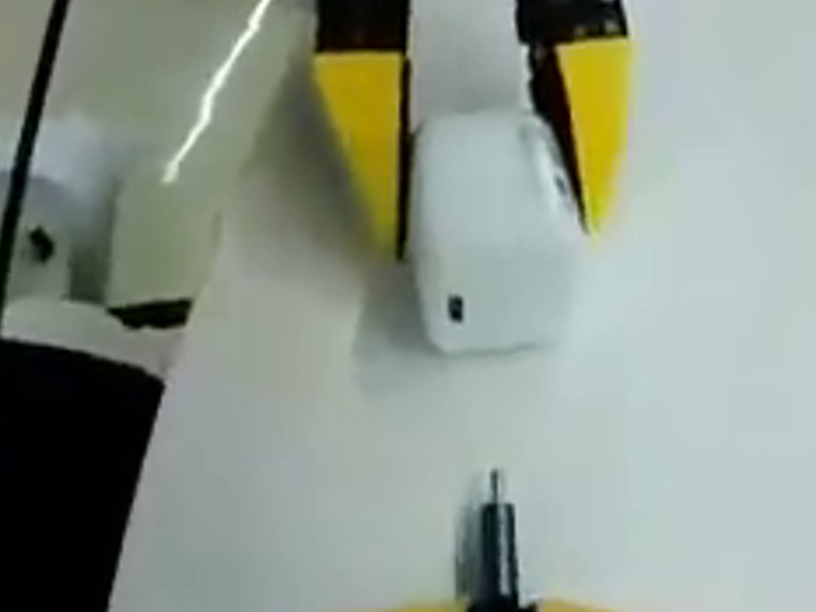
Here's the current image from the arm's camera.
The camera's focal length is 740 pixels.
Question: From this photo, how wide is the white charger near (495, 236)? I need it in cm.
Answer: 3.5 cm.

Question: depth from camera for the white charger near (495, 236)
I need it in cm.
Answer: 14.7 cm.

